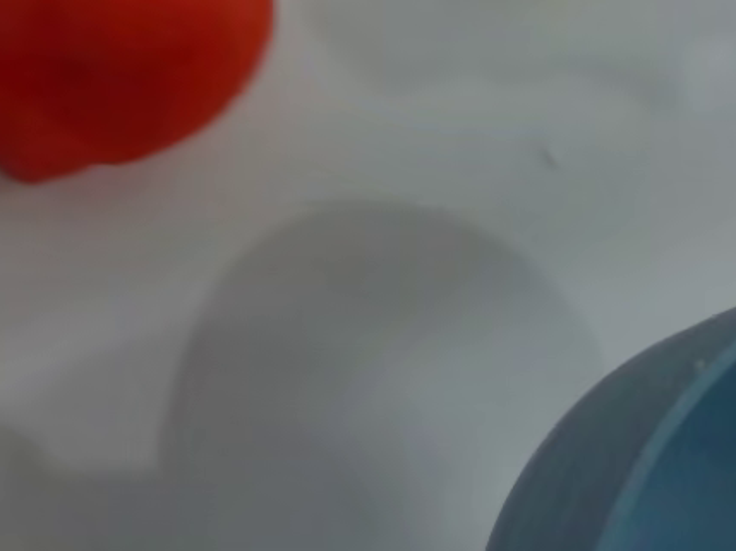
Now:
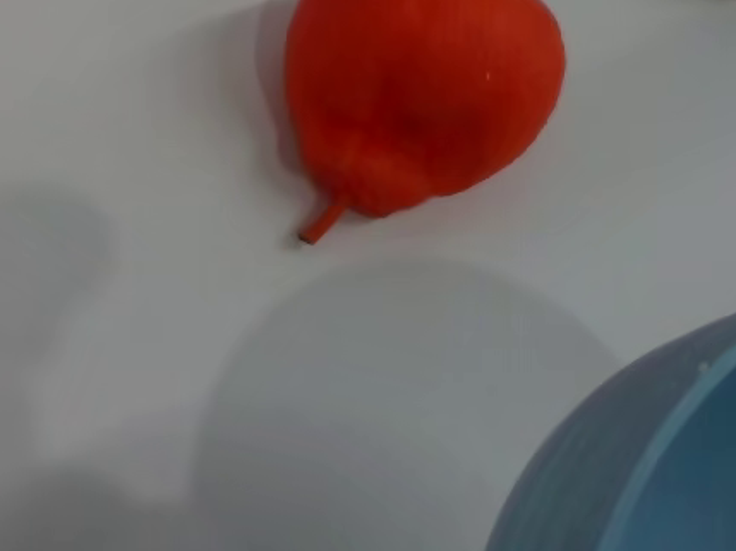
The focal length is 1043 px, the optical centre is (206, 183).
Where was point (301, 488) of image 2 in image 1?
out of view
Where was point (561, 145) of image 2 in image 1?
[279, 119]
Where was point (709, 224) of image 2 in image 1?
[432, 229]
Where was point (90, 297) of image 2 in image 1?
out of view
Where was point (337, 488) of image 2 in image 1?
out of view
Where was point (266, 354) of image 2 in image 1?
out of view
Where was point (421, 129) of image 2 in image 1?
[85, 79]
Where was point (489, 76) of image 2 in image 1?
[172, 21]
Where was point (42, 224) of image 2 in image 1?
out of view
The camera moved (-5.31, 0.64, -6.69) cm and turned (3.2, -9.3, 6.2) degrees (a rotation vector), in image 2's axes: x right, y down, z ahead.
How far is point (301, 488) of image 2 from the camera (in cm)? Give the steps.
In image 1: out of view, so can't triangulate
Estimated depth ≈ 29.1 cm
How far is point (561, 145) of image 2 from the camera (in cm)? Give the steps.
In image 1: (279, 119)
Lens distortion: small
Without the rotation = (279, 119) rotated by (-3.2, 9.3, -6.2) degrees = (448, 160)
Parallax in x = 448 - 561 = -113 px
Pixels from centre = 448 - 206 = 242 px
Depth = (focal length · move right - pixels from centre · move ahead) / parallax = (1043 · (-5.31) - 242 · (-6.69)) / (-113) = (-5538.33 - (-1618.98)) / (-113) = -3919.35 / (-113) = 34.7 cm
